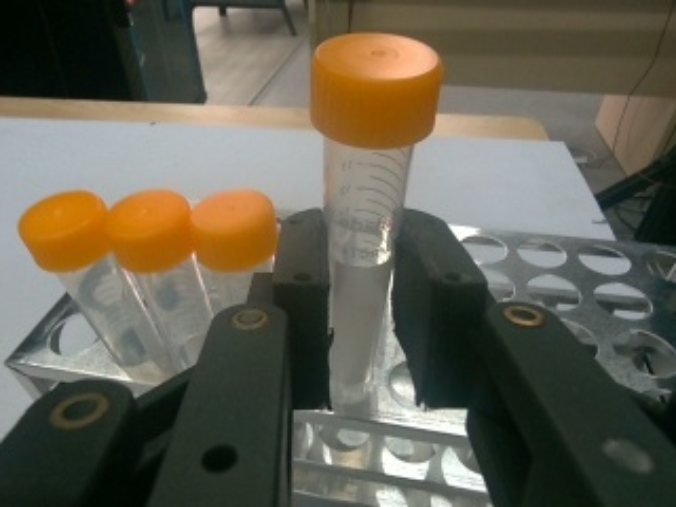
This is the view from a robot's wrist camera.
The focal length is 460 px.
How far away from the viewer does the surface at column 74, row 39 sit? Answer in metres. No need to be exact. ~1.32 m
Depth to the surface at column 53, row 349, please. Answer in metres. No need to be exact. ~0.15 m
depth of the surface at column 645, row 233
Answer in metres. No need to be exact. ~1.40 m
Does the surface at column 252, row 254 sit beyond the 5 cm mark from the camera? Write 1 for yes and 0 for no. 1
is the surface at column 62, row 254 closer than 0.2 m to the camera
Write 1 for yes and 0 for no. 1
